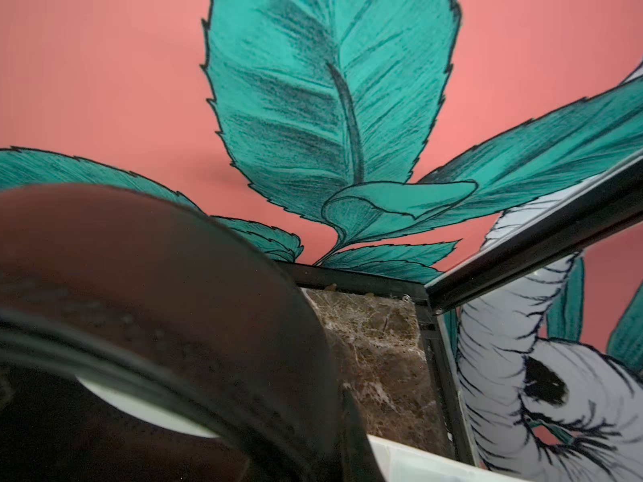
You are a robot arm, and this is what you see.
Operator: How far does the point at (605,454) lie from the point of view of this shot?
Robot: 22.7 centimetres.
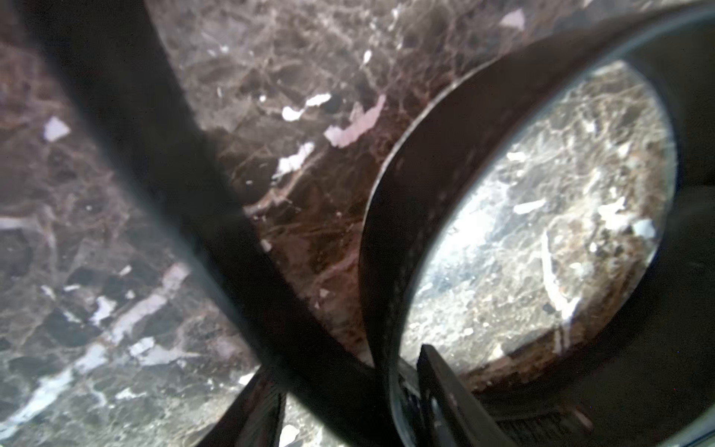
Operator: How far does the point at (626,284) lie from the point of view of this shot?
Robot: 12.3 centimetres.
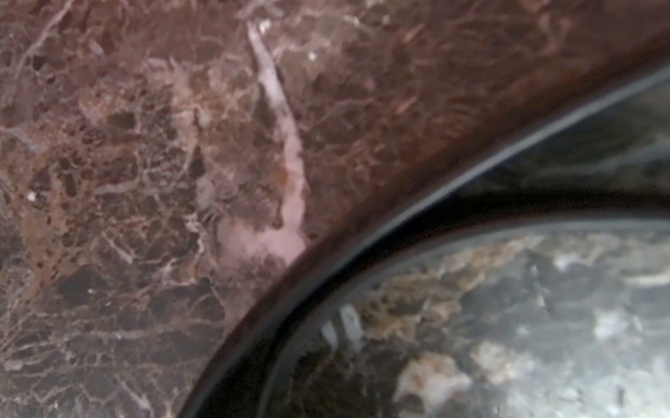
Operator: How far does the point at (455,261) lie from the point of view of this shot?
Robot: 9.2 centimetres.
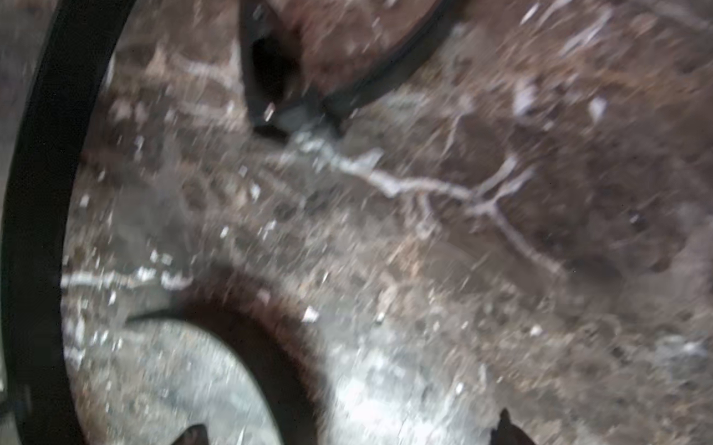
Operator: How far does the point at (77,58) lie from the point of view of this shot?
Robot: 21.7 centimetres.
